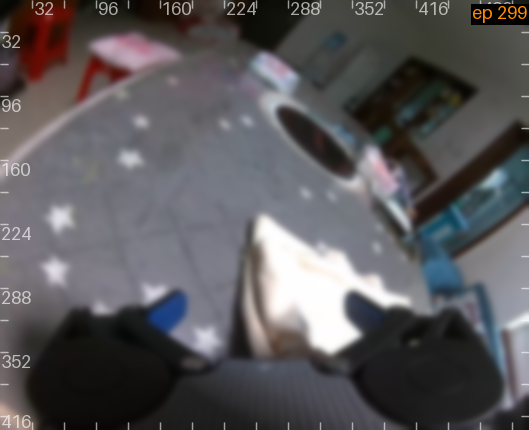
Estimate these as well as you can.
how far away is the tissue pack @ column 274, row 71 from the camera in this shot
Approximately 529 mm.

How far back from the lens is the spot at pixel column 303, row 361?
Approximately 62 mm.

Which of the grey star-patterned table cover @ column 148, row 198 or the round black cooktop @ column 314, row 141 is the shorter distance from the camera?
The grey star-patterned table cover.

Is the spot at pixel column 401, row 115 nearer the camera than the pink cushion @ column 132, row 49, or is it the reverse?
The pink cushion @ column 132, row 49.

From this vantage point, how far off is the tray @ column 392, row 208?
Approximately 535 mm.

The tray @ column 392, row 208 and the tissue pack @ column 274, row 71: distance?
Approximately 453 mm.

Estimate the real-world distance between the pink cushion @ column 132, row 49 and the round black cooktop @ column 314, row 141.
Approximately 719 mm.

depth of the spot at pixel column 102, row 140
Approximately 185 mm.

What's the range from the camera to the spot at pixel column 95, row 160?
Approximately 172 mm.

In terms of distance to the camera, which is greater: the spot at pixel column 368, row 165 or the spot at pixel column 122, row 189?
The spot at pixel column 368, row 165.

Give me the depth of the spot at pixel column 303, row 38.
Approximately 3482 mm.

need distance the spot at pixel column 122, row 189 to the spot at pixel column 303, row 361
Approximately 188 mm.

